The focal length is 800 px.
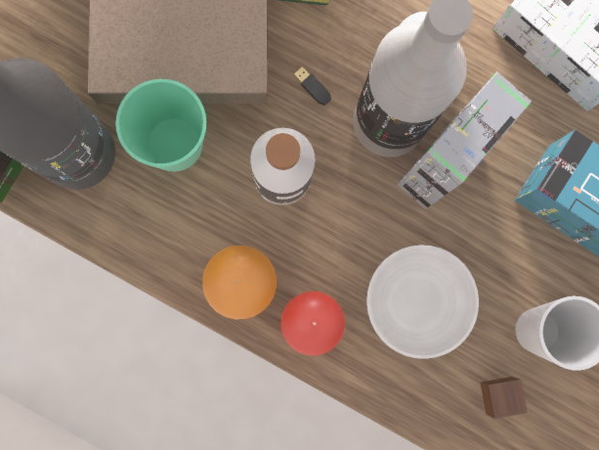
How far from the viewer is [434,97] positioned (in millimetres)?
626

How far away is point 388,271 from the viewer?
795 mm

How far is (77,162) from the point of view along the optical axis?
2.360 ft

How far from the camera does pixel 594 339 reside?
2.390 feet

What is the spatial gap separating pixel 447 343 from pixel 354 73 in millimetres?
294

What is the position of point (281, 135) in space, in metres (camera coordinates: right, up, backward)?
(-0.015, 0.077, -0.689)

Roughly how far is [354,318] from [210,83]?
27.4cm

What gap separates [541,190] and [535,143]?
0.329 ft

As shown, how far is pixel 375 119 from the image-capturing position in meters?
0.717

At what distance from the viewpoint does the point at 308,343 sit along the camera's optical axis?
2.464 feet

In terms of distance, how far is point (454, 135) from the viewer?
2.156 feet

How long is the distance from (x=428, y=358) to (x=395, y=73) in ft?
1.042

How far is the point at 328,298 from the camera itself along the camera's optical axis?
0.766m

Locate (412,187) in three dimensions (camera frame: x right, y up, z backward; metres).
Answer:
(0.112, 0.037, -0.783)

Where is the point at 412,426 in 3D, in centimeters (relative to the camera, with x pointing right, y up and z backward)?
(11.4, -20.1, -79.6)

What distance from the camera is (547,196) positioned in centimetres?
74.9
